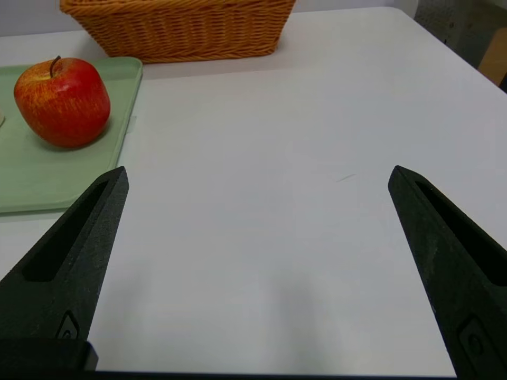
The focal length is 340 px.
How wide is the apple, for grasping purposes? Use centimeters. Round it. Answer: 7 cm.
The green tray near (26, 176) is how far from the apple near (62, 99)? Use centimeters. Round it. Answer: 8 cm.
